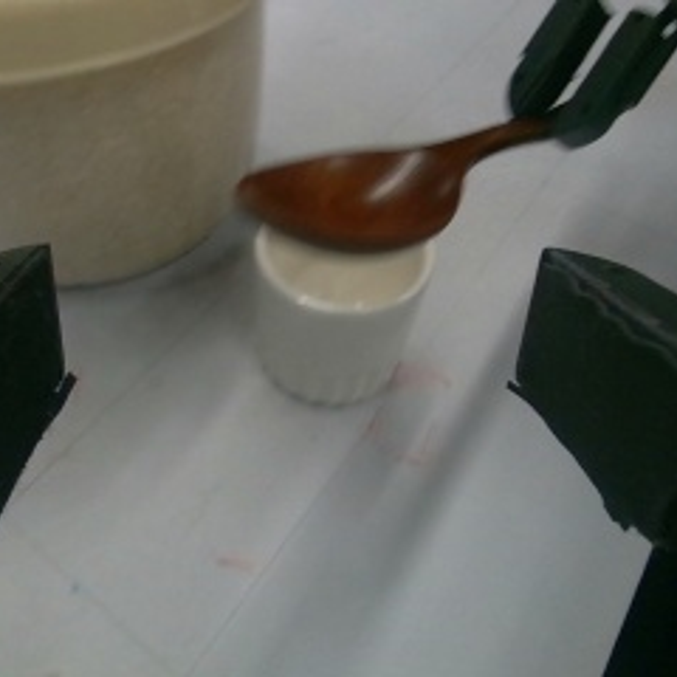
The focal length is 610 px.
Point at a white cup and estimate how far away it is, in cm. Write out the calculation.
Location: (328, 320)
Endpoints: (259, 312), (410, 327)
Span in the image = √((410 - 259)² + (327 - 312)²) = 152 px
True span ≈ 5.5 cm
Depth = focal length · true span / span in the image = 610 · 5.5 / 152 = 22.1 cm
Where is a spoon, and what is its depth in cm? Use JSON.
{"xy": [368, 201], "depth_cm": 18.6}
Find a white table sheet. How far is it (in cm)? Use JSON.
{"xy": [249, 534], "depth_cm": 22.9}
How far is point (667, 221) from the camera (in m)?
0.321
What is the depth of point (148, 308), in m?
0.291
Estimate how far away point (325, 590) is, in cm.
21.7
